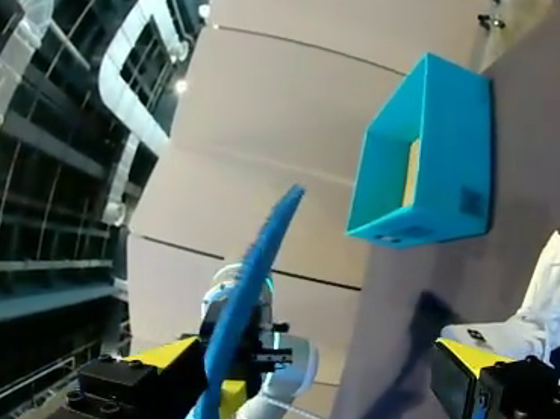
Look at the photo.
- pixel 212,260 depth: 1715 mm
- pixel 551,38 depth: 295 mm
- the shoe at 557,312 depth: 176 mm
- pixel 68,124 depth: 4635 mm
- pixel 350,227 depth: 770 mm
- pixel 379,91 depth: 1891 mm
